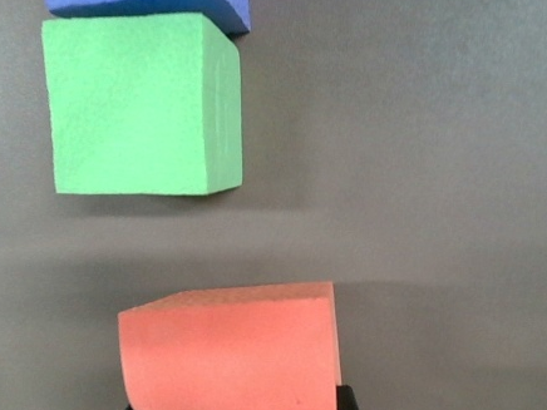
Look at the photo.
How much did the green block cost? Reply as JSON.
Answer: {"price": null, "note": "can't tell from the photo"}
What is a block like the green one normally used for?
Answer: It is normally used for stacking and building in play.
How far is the spot at (14, 290) from me, looking through this camera?
Answer: 9.6 in.
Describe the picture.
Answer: A wrist or gripper camera looks down on a gray surface with a green block, part of a blue block, and a reddish-orange block at the bottom near the gripper.
